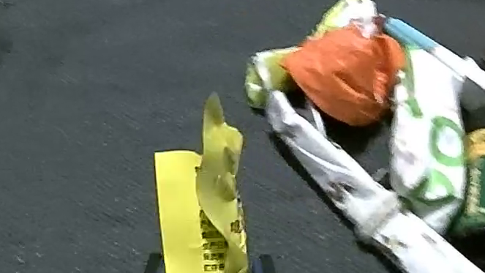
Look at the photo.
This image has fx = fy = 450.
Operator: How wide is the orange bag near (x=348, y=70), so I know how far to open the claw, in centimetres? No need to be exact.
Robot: About 4 cm
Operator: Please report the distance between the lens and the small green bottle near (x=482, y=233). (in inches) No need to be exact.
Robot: About 5 in
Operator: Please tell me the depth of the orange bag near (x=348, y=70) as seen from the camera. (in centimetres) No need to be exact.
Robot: About 16 cm
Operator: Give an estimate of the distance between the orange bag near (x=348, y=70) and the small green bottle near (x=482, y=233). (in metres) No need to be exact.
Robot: About 0.07 m
